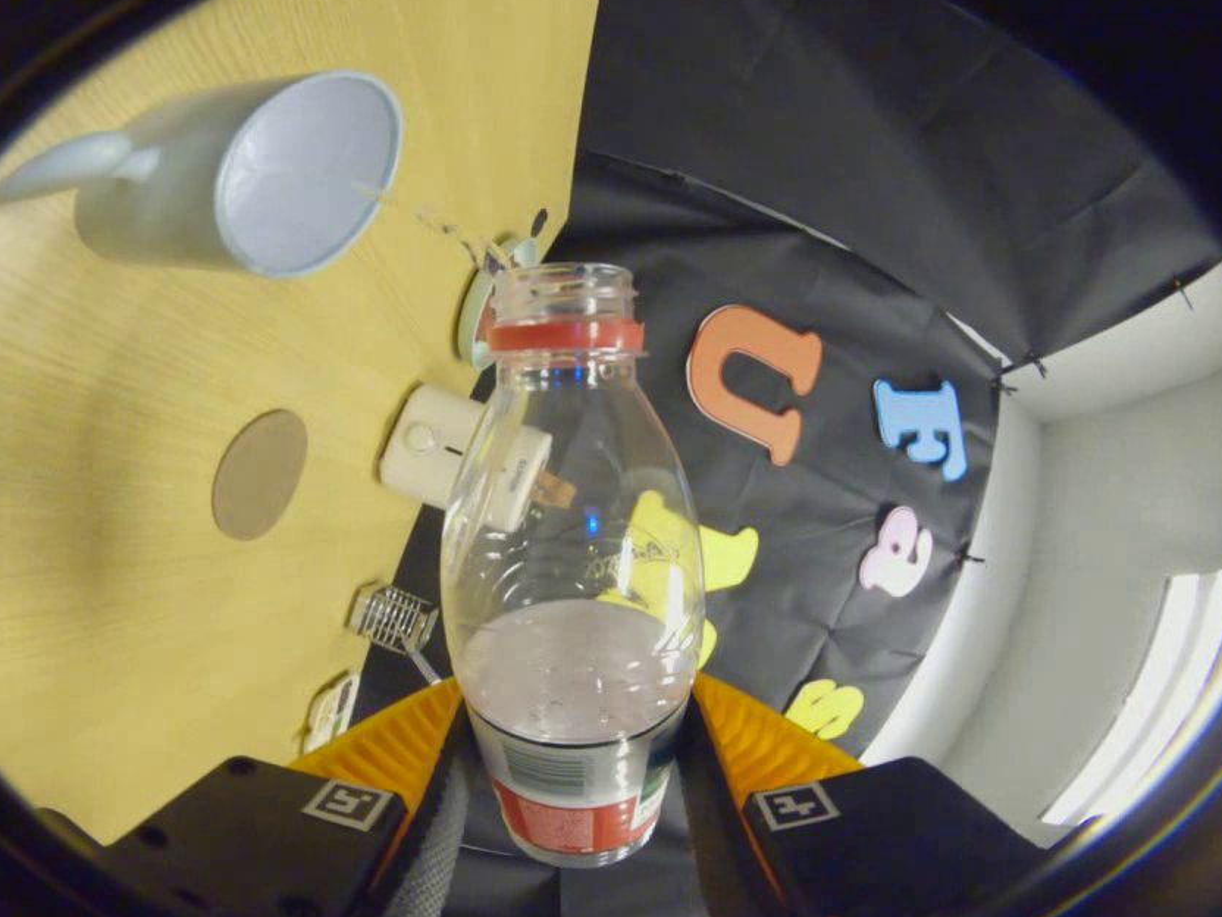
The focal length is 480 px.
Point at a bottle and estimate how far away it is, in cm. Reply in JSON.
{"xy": [570, 560], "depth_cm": 8.8}
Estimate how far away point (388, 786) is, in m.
0.07
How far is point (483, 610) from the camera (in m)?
0.09
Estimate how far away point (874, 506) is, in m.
1.02
